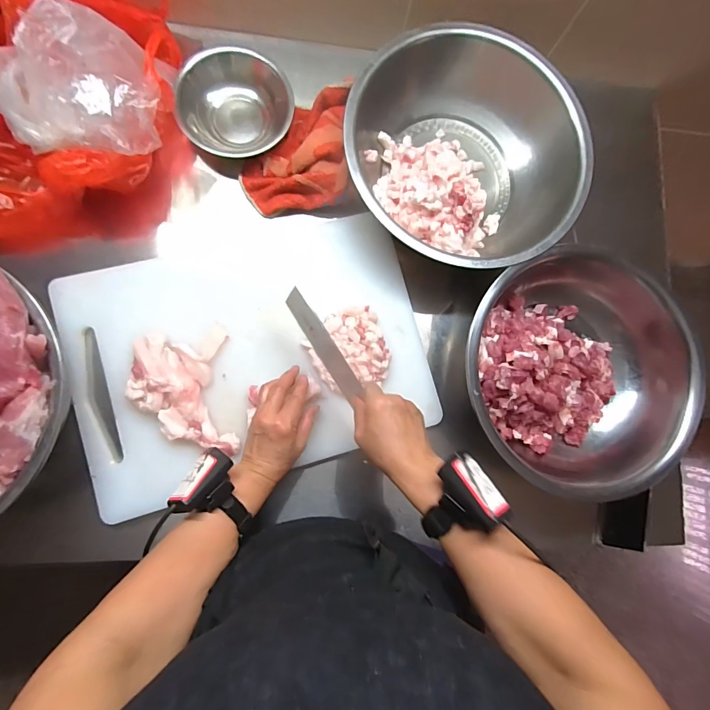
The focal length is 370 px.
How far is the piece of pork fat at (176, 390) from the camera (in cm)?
49.8
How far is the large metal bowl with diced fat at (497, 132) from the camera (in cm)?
56.0
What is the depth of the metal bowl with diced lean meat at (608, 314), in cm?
55.9
